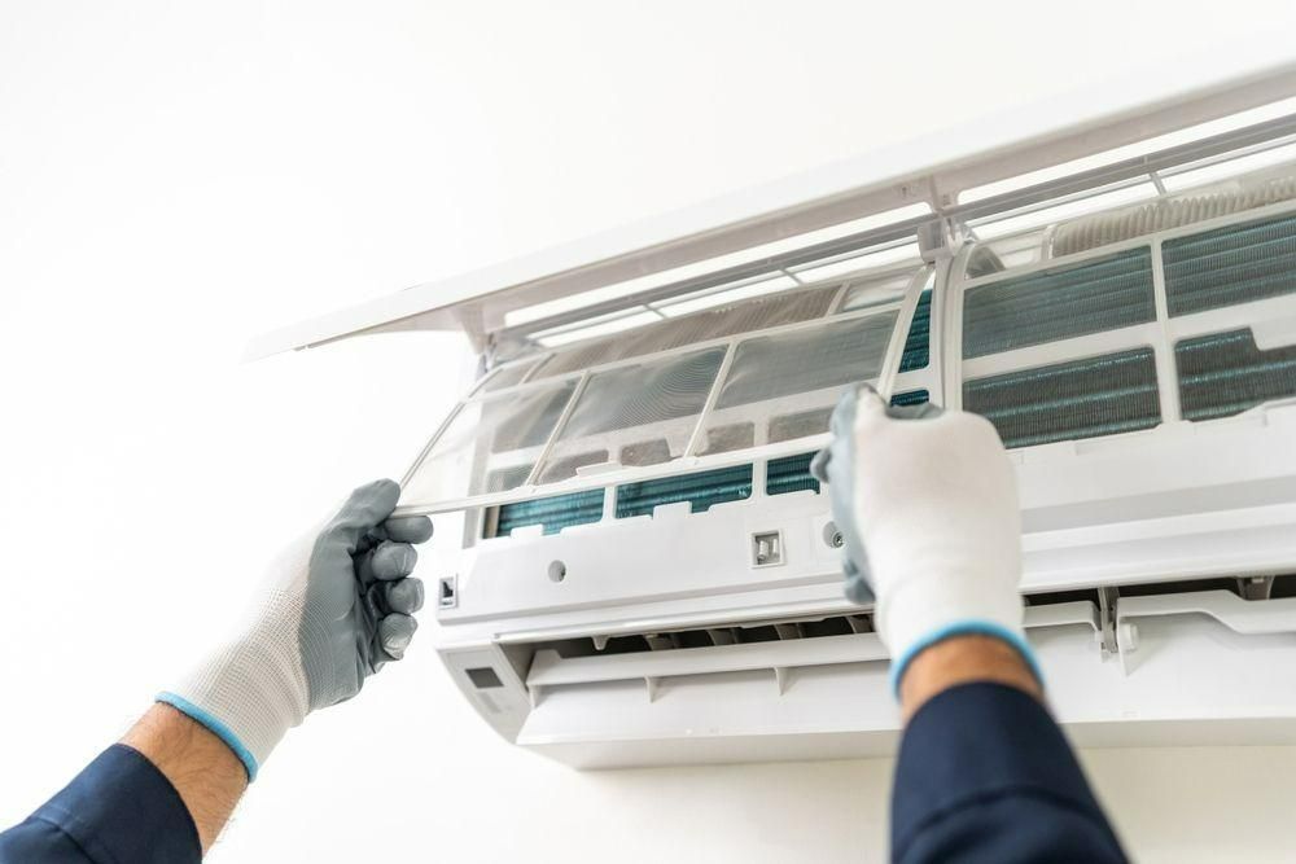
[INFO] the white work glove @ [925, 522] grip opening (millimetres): 93
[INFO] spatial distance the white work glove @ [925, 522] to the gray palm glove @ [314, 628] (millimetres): 440
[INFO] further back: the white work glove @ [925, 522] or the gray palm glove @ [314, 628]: gray palm glove
